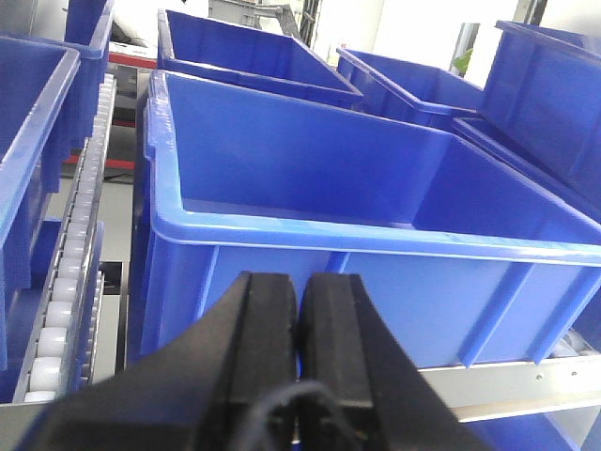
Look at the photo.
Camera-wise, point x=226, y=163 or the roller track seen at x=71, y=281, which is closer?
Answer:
The roller track seen at x=71, y=281.
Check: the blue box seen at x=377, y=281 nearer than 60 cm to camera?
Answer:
Yes.
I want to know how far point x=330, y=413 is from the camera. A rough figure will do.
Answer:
Approx. 7 cm.
